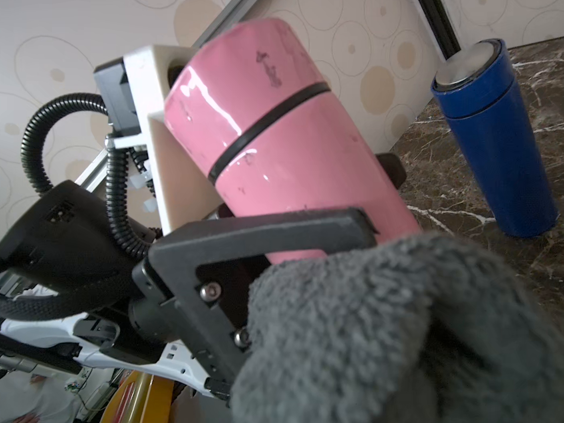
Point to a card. card not visible
Point to the pink thermos, then give the depth in millimetres. <282, 140>, 90 millimetres
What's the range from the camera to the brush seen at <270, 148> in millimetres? not visible
Tell me how far into the scene the blue thermos sits, measured from the camera. Give it in millimetres. 265 millimetres
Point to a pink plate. not in view
